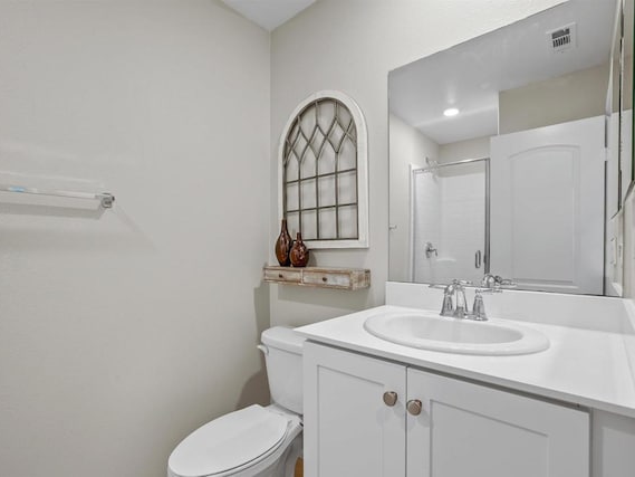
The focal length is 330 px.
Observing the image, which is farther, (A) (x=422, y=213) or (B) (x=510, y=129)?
(A) (x=422, y=213)

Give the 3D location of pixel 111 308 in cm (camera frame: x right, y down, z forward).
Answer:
(-80, 27, 132)

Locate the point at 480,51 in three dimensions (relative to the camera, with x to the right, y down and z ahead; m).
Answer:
(0.60, -0.69, 1.19)

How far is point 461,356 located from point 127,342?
1.26 m

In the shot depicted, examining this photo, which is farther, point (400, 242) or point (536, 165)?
point (400, 242)

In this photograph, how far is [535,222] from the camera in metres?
1.07

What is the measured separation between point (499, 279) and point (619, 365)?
18.4 inches

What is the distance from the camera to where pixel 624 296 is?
2.95 ft

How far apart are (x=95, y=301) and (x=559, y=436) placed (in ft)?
4.80

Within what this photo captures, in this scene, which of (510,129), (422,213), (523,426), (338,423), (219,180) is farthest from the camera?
(219,180)

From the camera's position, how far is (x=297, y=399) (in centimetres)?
144

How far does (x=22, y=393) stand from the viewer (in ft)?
3.72

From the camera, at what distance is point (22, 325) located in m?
1.13

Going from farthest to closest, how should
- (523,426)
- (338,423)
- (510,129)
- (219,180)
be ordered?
(219,180) → (510,129) → (338,423) → (523,426)

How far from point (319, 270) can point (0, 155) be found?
1192 mm

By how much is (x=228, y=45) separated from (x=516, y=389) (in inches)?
75.1

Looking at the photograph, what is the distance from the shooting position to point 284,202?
186 centimetres

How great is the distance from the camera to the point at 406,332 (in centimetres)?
118

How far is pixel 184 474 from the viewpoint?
1074mm

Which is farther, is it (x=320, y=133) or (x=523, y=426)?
(x=320, y=133)

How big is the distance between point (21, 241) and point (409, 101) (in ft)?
4.93

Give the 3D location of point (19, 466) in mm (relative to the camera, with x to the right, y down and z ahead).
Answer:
(-964, 739, 1120)

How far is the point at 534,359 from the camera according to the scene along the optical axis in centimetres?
75
